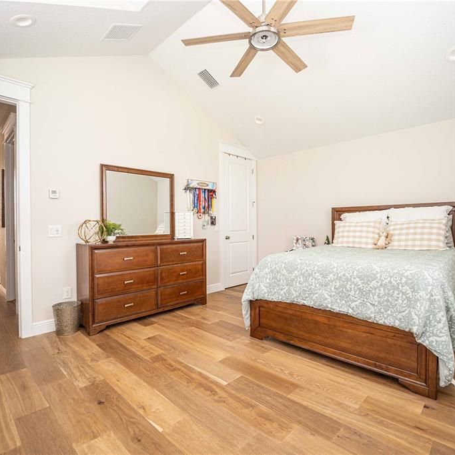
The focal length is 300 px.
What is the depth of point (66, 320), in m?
2.98
